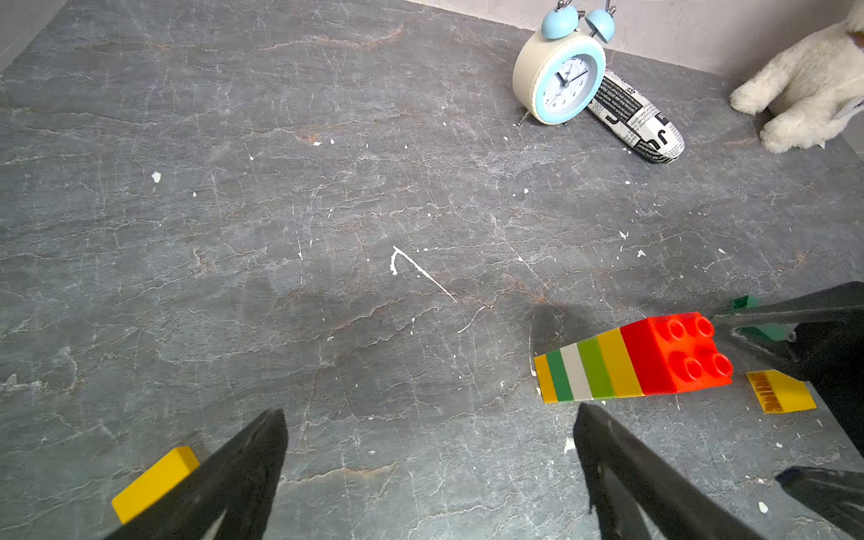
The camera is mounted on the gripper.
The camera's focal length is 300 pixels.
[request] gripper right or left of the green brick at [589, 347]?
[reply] left
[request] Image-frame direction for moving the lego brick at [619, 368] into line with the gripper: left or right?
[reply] left
